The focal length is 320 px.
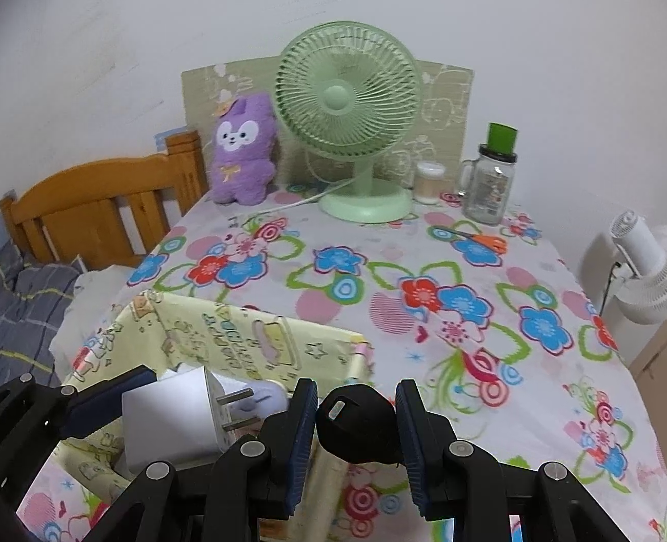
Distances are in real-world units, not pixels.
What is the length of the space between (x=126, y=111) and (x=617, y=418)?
103.7cm

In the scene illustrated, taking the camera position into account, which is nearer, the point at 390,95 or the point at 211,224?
the point at 390,95

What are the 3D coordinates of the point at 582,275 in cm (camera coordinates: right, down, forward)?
(72.1, -1.1, 71.3)

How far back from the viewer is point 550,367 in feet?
0.897

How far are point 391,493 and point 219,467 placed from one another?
185 millimetres

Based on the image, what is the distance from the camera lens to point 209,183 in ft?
2.239

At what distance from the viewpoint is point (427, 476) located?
0.064 meters

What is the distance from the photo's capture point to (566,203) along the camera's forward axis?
0.610m

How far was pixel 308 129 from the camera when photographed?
1.393 feet

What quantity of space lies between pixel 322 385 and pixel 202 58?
665 millimetres

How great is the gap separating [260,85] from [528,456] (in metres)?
0.712

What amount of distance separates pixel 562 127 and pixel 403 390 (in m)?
0.723

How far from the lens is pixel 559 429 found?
21.3 cm

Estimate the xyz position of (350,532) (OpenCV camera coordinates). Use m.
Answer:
(0.009, 0.183, 0.167)

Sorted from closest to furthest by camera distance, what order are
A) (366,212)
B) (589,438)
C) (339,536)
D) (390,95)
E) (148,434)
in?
1. (148,434)
2. (339,536)
3. (589,438)
4. (390,95)
5. (366,212)

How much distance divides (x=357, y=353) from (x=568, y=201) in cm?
73.6

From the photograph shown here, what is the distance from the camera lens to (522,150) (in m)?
0.564

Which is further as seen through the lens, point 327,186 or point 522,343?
point 327,186

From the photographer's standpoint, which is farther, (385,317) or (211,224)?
(211,224)

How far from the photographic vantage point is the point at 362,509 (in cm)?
18.1

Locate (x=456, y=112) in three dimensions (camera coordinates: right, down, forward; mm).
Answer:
(238, -328, 546)

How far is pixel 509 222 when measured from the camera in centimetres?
54.4

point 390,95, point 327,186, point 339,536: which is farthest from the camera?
point 327,186
